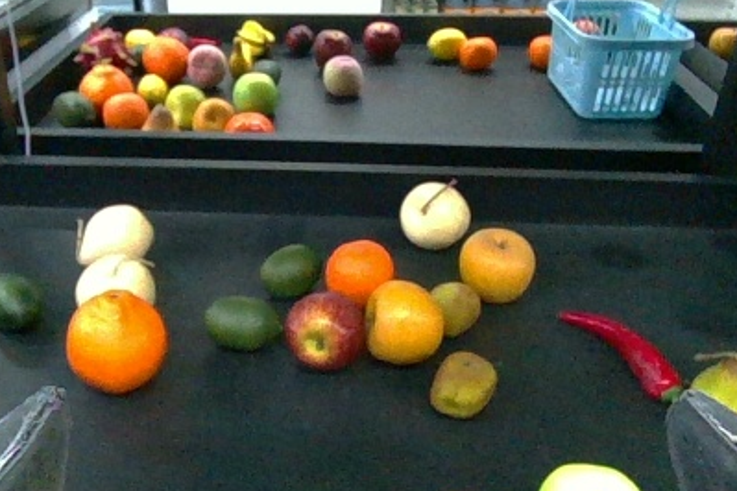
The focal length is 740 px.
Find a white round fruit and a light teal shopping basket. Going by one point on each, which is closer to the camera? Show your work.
White round fruit: pixel (436, 215), depth ≈ 93.7 cm
Light teal shopping basket: pixel (617, 69), depth ≈ 128.5 cm
Depths: 93.7 < 128.5
Closer: white round fruit
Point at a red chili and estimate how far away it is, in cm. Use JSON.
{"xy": [662, 383], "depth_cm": 70.1}
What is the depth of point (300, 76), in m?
1.600
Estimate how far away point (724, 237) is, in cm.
97.0
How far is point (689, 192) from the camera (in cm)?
97.7
